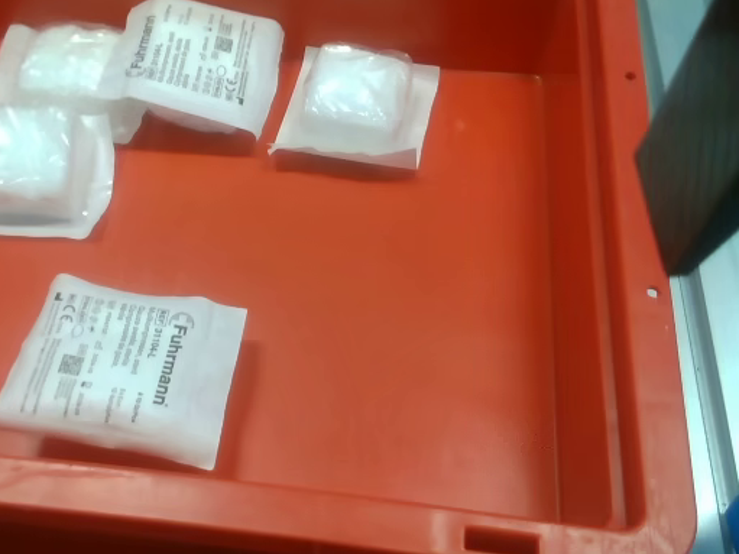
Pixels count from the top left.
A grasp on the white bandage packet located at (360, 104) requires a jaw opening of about 7.0 cm.
